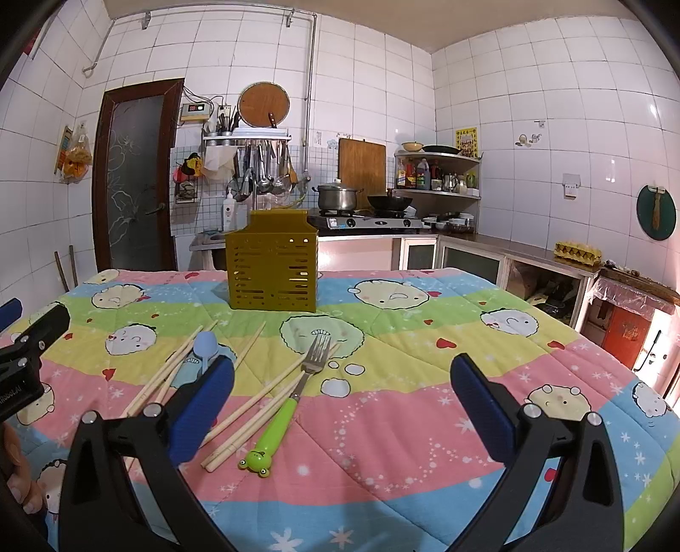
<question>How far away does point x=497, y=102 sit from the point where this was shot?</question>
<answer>About 1528 mm from the camera.</answer>
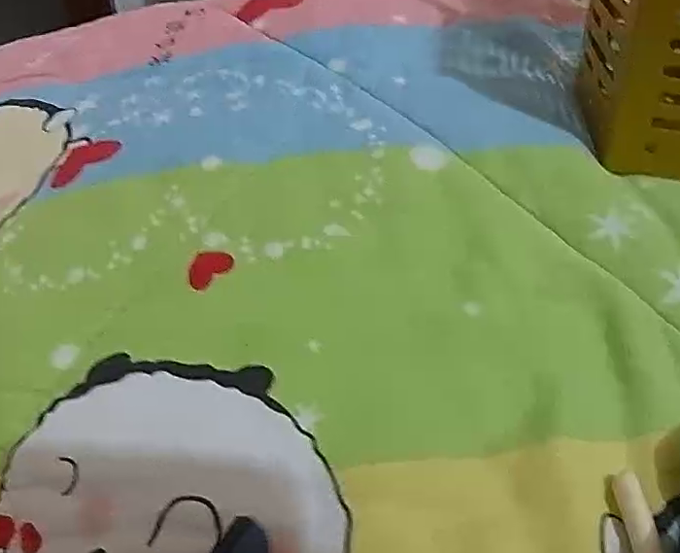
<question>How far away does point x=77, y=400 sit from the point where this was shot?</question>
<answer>About 150 mm from the camera.</answer>
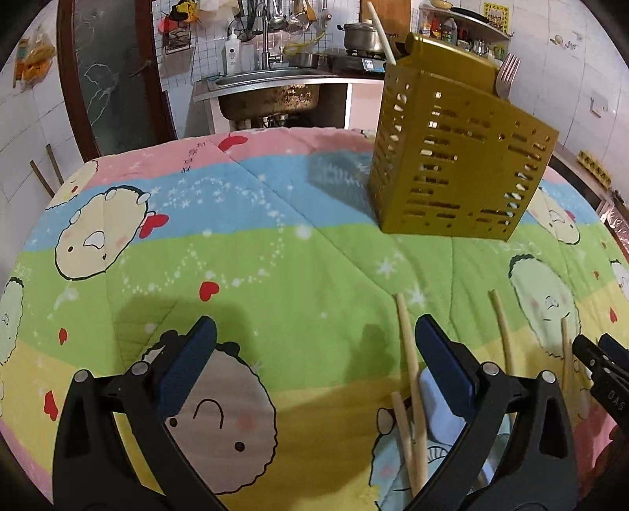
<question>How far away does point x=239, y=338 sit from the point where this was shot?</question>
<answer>About 132 mm from the camera.</answer>
